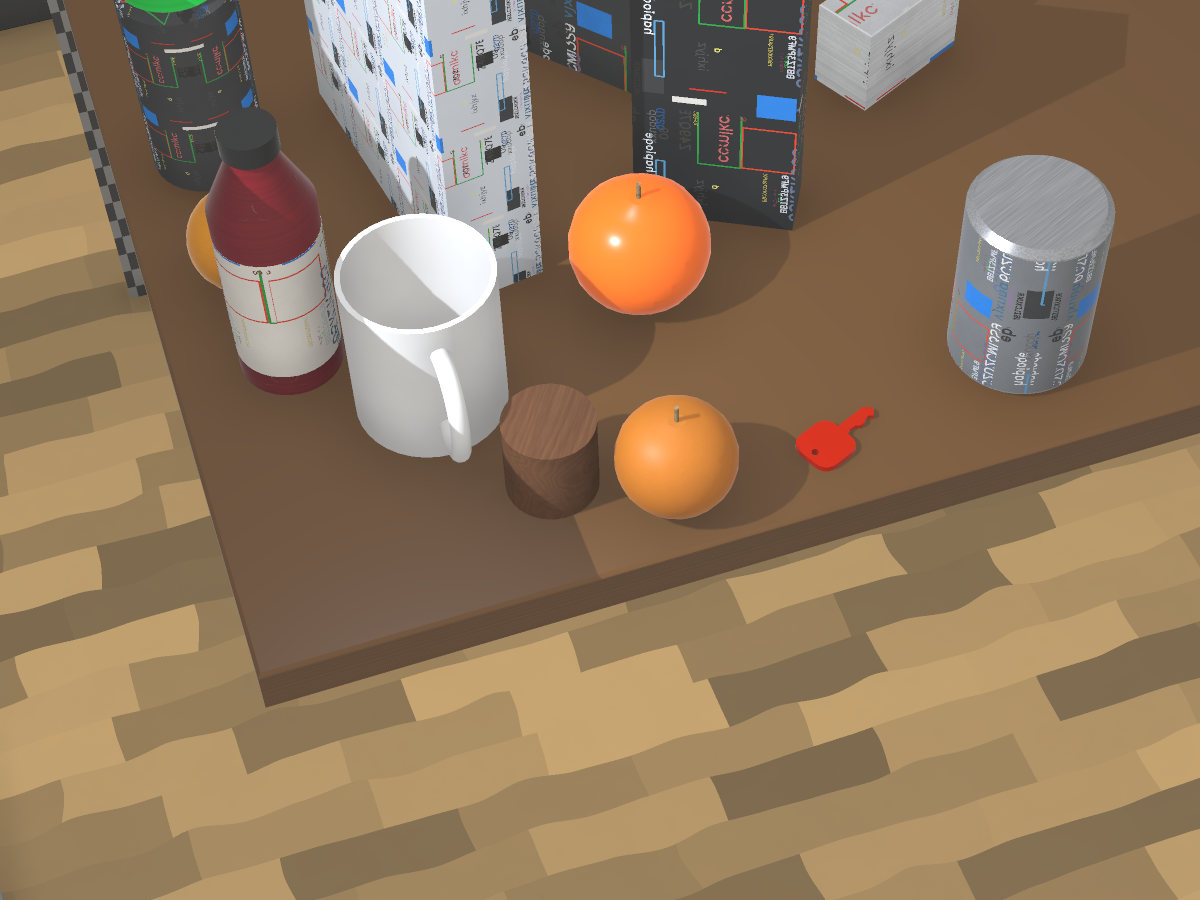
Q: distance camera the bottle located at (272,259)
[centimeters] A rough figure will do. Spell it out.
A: One hundred thirteen centimetres.
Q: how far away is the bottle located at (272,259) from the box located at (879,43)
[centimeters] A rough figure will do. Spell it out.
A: Thirty-nine centimetres.
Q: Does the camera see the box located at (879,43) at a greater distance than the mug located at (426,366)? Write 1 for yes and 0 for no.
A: 1
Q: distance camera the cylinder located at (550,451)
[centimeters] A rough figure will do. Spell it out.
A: One hundred twelve centimetres.
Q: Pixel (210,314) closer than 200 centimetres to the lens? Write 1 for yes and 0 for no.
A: 1
